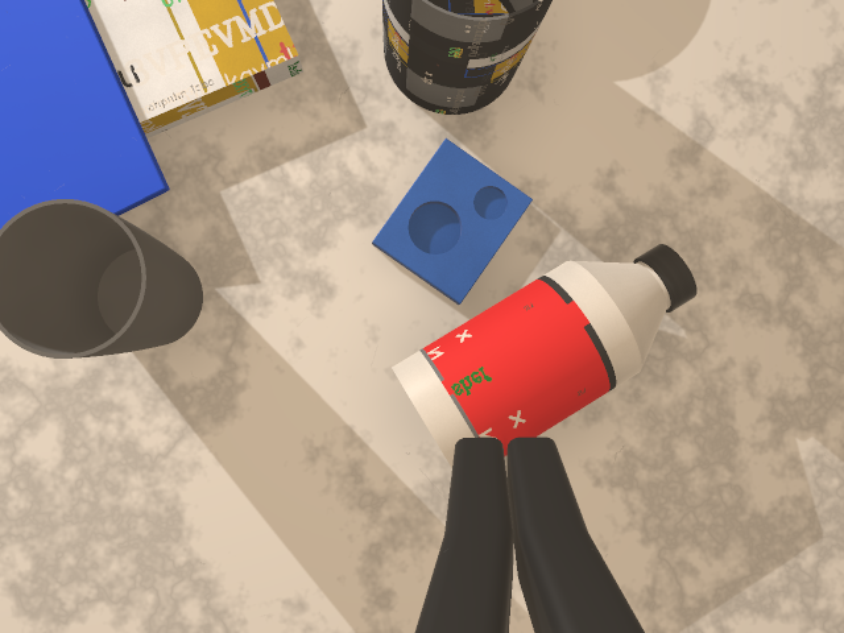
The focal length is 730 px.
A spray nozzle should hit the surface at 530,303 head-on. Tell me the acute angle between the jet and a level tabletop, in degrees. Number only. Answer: 39
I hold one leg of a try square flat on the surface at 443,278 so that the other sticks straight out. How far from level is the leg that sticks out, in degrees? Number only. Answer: 90
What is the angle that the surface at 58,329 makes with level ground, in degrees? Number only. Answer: 88
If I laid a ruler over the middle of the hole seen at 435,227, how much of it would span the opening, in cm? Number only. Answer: 2.7
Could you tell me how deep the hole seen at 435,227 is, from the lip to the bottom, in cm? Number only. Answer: 0.7
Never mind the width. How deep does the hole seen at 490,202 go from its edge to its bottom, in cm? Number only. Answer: 0.4
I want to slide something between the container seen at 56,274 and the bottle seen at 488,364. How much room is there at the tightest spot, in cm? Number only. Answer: 9.6
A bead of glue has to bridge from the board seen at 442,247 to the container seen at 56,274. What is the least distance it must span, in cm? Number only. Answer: 8.6
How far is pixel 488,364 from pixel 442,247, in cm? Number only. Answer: 8.2
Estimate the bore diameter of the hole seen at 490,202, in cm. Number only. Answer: 1.7
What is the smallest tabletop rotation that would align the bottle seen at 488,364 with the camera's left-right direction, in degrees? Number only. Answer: 31
